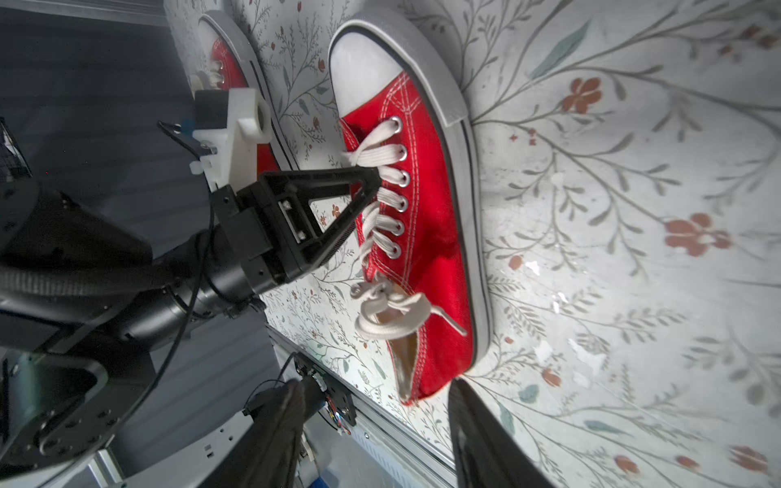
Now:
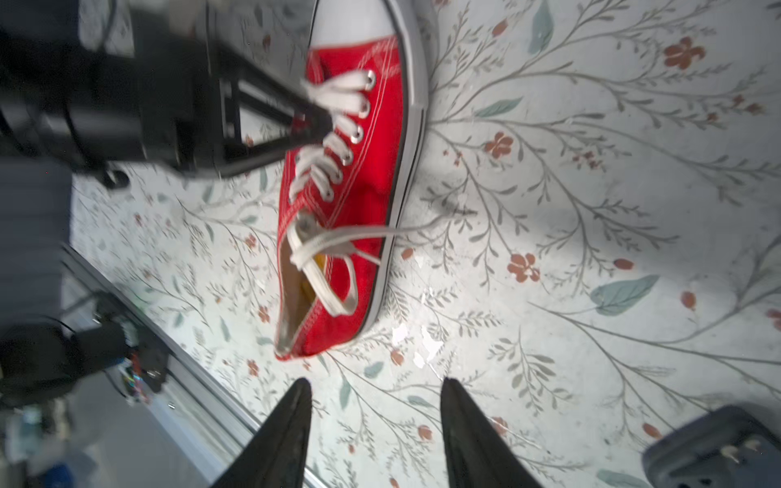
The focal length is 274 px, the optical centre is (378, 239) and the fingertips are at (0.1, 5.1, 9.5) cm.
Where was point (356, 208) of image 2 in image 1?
[428, 246]
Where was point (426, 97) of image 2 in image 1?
[461, 100]
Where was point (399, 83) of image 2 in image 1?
[424, 112]
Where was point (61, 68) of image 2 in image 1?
[197, 253]
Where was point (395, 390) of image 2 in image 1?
[565, 414]
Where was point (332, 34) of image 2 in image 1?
[350, 100]
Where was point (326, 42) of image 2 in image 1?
[348, 110]
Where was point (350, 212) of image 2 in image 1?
[424, 253]
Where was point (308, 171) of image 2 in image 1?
[371, 236]
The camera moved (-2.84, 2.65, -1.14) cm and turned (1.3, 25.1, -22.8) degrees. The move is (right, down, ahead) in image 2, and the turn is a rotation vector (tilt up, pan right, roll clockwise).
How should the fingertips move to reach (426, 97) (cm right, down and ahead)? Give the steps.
Same point in image 1: (461, 100)
Lens distortion: small, but non-square pixels can throw off triangulation
Depth ≈ 18.8 cm
Right of the camera ≈ 3.3 cm
Down from the camera ≈ -9.1 cm
From the fingertips = (right, down, depth) − fingertips = (3.3, -9.1, 18.8) − (0.1, 5.1, 9.5) = (3.2, -14.2, 9.3) cm
Between the fingers? no
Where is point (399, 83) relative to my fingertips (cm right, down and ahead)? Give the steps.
Same point in image 1: (424, 112)
Lens distortion: small, but non-square pixels can throw off triangulation
Depth ≈ 17.3 cm
Right of the camera ≈ 1.3 cm
Down from the camera ≈ -9.2 cm
From the fingertips = (right, down, depth) − fingertips = (1.3, -9.2, 17.3) − (0.1, 5.1, 9.5) = (1.2, -14.3, 7.8) cm
Between the fingers? no
